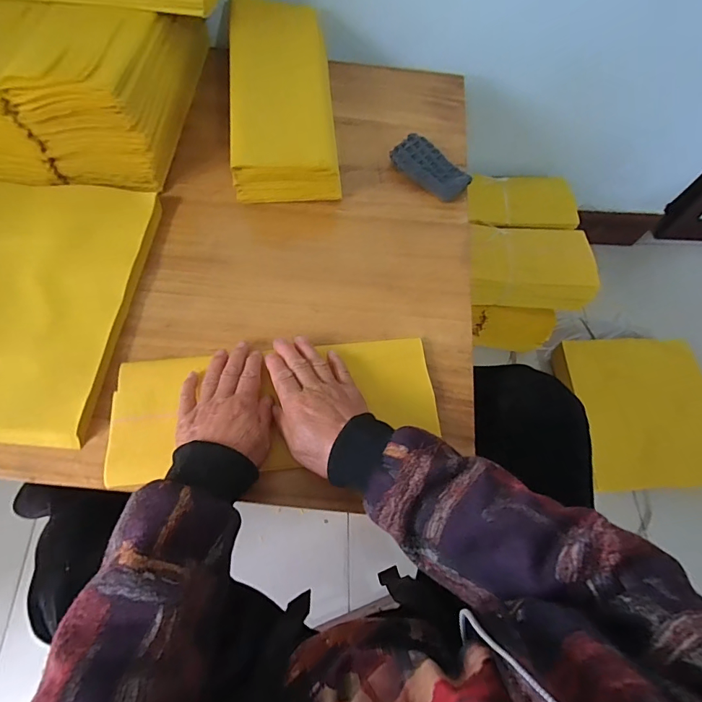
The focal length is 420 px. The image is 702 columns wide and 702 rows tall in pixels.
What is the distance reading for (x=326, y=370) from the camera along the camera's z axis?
41.1 cm

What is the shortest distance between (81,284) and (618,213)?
1.142m

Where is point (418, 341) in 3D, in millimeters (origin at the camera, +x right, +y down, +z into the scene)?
(74, -11, 456)

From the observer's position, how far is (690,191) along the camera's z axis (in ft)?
3.120

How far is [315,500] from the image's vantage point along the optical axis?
402 millimetres

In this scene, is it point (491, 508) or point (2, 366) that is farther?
point (2, 366)

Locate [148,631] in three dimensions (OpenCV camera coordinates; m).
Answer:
(-0.121, 0.168, 0.250)

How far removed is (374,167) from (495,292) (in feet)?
1.140

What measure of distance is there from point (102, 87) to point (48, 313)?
23.7 centimetres

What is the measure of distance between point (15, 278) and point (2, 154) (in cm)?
14.8

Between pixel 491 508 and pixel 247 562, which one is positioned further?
pixel 247 562

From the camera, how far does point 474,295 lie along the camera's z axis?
31.69 inches

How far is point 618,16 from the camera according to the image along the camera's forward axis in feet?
2.924

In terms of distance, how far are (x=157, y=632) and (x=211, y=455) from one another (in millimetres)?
121

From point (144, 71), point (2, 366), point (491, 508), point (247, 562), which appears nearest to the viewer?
point (491, 508)

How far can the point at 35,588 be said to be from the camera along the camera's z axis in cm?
41.0

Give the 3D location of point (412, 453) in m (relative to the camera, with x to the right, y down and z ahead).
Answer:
(0.047, 0.079, 0.319)

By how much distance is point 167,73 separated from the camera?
0.523 metres

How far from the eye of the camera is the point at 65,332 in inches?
17.05

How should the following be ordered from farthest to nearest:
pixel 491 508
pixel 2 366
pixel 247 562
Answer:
pixel 247 562
pixel 2 366
pixel 491 508

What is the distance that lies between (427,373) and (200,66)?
577 millimetres

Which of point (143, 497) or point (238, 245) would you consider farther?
point (238, 245)

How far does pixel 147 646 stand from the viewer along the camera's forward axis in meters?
0.247
